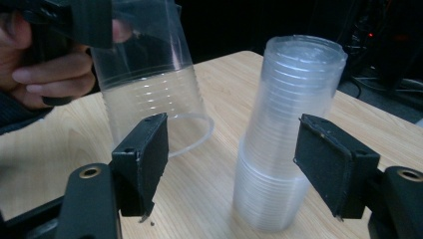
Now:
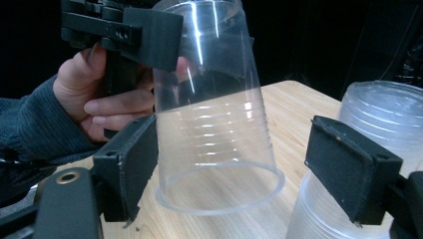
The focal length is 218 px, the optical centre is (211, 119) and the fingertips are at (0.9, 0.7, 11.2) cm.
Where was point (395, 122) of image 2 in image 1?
[303, 70]
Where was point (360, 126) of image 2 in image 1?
[279, 78]
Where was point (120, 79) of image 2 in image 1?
[50, 47]
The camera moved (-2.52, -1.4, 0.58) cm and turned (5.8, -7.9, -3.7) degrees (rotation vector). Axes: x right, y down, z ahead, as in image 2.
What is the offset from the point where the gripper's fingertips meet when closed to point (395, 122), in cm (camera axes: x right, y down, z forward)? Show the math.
Same point in image 1: (303, 70)
Lens distortion: small
With the camera's turn undone = (303, 70) rotated by (-5.8, 7.9, 3.7) degrees = (341, 97)
Parallax in x = 341 - 395 = -54 px
Pixels from centre = 341 - 211 = 130 px
Depth = (focal length · move right - pixels from centre · move ahead) / parallax = (218 · (-2.52) - 130 · 0.58) / (-54) = (-549.36 - 75.4) / (-54) = -624.76 / (-54) = 11.6 cm
Right of the camera = (x - centre x) · depth / focal length = (395 - 211) · 11.6 / 218 = 9.8 cm
Down from the camera = (y - centre y) · depth / focal length = (122 - 119) · 11.6 / 218 = 0.2 cm
From the fingertips = (right, down, depth) - fingertips = (9.8, 0.2, 11.6) - (0.9, 0.7, 11.2) = (8.9, -0.5, 0.4) cm
Would closing now pinch that exact spot? no
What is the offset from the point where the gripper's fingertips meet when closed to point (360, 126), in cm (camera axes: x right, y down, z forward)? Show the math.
Same point in image 1: (279, 78)
Lens distortion: small
With the camera's turn undone = (279, 78) rotated by (-5.8, 7.9, 3.7) degrees = (314, 105)
Parallax in x = 314 - 360 = -46 px
Pixels from centre = 314 - 211 = 103 px
Depth = (focal length · move right - pixels from centre · move ahead) / parallax = (218 · (-2.52) - 103 · 0.58) / (-46) = (-549.36 - 59.74) / (-46) = -609.1 / (-46) = 13.2 cm
Right of the camera ≈ 9.2 cm
Down from the camera ≈ 0.5 cm
From the fingertips = (right, down, depth) - fingertips = (9.2, 0.5, 13.2) - (0.9, 0.7, 11.2) = (8.3, -0.2, 2.0) cm
Would closing now pinch that exact spot? no
